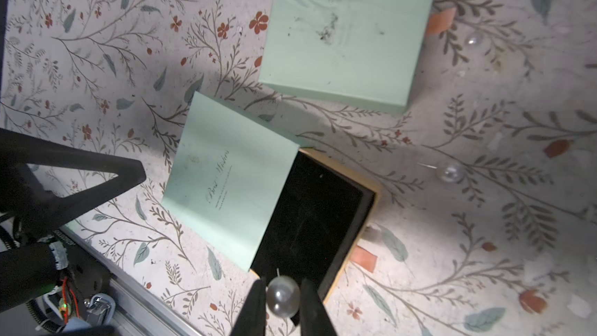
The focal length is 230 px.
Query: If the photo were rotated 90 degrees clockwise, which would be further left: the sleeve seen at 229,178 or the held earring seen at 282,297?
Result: the held earring
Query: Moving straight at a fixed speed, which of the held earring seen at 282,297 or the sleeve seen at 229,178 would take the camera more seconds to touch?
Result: the sleeve
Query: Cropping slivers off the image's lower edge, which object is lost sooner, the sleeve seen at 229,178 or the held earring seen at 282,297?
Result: the held earring
